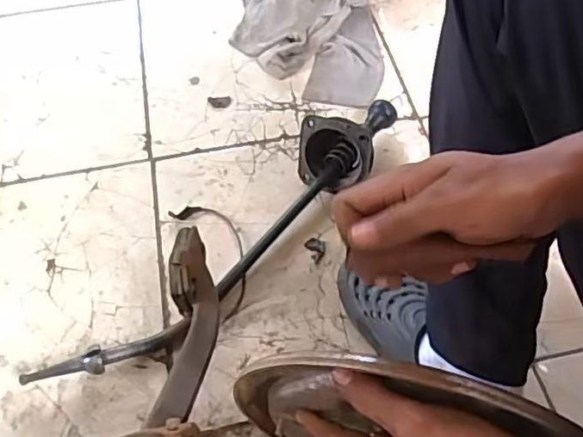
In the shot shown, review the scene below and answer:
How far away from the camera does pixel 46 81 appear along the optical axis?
941mm

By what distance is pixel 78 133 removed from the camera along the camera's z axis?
34.47 inches

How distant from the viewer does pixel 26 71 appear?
94.8 centimetres

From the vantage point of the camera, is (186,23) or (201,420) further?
(186,23)

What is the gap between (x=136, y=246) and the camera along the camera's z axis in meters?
0.775

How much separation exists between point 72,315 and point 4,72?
17.77 inches

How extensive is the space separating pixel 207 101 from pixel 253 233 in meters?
0.252

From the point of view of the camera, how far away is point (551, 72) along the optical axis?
1.421 ft

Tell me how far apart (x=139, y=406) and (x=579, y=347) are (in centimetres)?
49.9

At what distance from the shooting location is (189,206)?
80.6 cm

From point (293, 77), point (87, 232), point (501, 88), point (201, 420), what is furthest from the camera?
point (293, 77)

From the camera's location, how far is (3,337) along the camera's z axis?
70.2 cm

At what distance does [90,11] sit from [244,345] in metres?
0.689

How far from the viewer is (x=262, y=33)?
978 millimetres

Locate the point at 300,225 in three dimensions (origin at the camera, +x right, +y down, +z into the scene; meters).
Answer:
(0.012, 0.010, 0.782)

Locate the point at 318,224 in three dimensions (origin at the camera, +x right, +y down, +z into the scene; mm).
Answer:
(35, 7, 790)

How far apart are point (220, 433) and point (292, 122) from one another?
0.462m

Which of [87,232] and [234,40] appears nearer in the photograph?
[87,232]

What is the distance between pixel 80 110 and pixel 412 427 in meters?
0.740

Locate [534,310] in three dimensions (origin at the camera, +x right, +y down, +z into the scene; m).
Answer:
(0.220, 0.084, 0.536)

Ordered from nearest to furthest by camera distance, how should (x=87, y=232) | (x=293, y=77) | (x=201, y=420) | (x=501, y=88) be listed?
(x=501, y=88)
(x=201, y=420)
(x=87, y=232)
(x=293, y=77)

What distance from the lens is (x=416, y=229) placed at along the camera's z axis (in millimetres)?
340

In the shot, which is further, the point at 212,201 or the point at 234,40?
the point at 234,40
